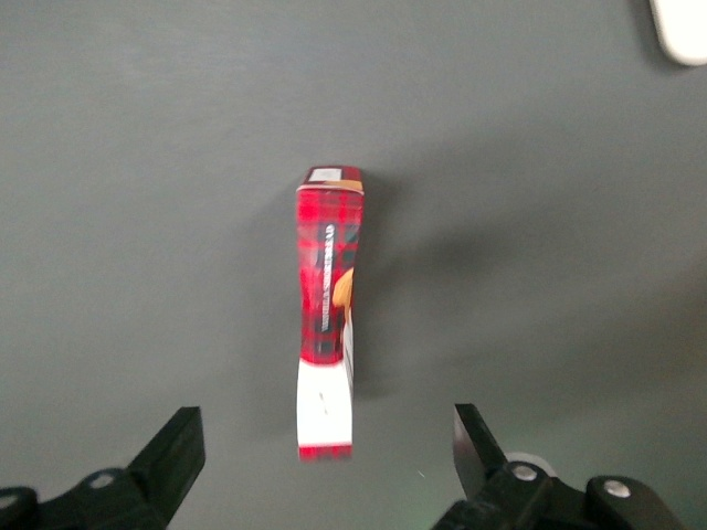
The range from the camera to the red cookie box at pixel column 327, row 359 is 293 millimetres.
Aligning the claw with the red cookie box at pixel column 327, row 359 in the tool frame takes 7 millimetres to the left and 29 millimetres down.
